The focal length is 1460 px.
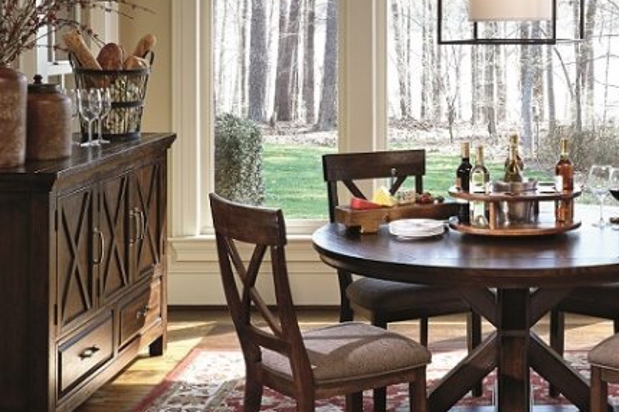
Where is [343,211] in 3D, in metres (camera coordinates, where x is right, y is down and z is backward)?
(0.11, 0.02, -4.70)

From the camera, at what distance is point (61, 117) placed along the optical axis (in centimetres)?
500

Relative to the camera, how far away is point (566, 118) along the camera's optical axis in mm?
7123

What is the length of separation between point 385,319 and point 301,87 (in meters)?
2.49

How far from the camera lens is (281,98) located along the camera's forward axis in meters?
7.20

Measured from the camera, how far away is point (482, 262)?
13.5 feet

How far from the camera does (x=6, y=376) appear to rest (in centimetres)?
461

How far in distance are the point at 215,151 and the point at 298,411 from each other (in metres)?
3.32

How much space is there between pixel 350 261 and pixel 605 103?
3198 mm

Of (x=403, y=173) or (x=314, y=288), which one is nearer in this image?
(x=403, y=173)

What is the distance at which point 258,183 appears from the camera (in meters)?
7.27

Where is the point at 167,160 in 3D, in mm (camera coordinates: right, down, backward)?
(-661, -212, -6880)

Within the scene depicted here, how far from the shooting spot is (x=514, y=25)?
23.2 feet

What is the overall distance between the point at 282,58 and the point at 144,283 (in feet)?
5.53

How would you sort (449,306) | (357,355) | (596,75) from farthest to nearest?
(596,75) > (449,306) > (357,355)

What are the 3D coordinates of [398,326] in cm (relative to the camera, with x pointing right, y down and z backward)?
(41, 56, -677)

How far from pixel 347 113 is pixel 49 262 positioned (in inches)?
110

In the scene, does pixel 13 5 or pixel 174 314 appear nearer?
pixel 13 5

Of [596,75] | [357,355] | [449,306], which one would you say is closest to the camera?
[357,355]

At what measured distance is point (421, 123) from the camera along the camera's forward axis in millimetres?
7183

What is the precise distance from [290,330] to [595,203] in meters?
3.54

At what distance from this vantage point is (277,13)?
716cm

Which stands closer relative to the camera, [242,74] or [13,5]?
[13,5]
